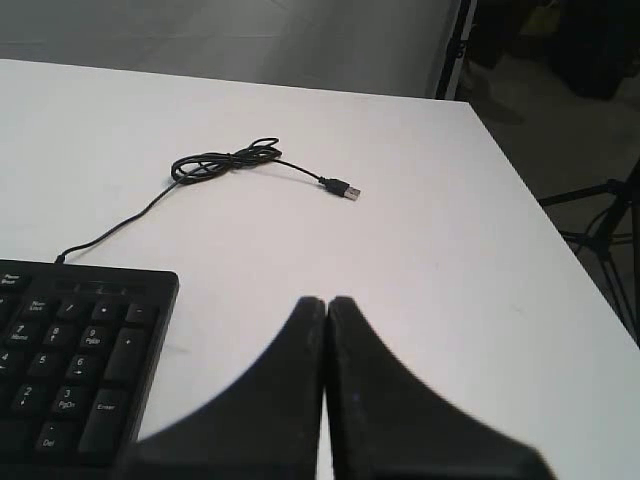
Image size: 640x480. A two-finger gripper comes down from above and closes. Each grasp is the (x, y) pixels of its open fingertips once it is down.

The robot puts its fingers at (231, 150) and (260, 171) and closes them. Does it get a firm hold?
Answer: Yes

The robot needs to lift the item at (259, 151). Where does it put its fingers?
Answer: [[215, 150], [236, 184]]

